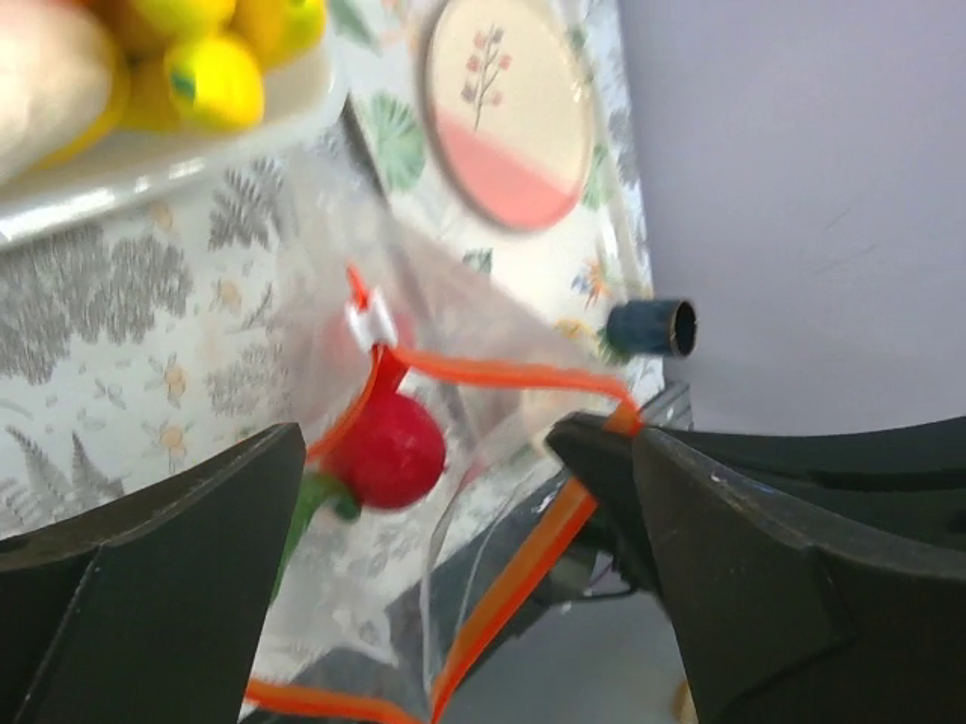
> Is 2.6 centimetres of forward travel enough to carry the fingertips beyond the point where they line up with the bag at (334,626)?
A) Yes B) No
B
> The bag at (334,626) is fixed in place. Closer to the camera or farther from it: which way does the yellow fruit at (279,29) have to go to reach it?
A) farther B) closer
A
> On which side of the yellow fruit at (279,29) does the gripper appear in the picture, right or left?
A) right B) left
A
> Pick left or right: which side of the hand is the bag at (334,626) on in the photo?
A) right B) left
B
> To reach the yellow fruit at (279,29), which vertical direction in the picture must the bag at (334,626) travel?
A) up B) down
A
